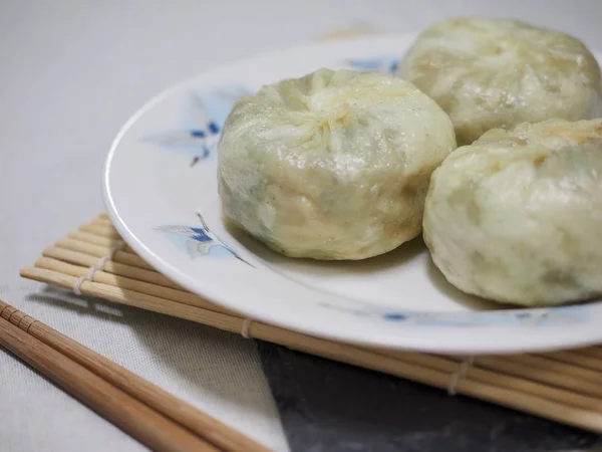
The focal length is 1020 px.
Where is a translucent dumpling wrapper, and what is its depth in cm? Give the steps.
Location: (332, 164)
Opposite edges: (220, 184), (455, 140)
Apparent size = √((455 − 220)² + (184 − 140)²) = 239 px
Physical size ≈ 7.3 cm
Distance = focal length × physical size ÷ apparent size = 1020 × 7.3 ÷ 239 = 31.2 cm
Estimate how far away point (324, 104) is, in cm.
33.0
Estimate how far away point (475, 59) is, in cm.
34.5
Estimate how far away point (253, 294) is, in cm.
28.3
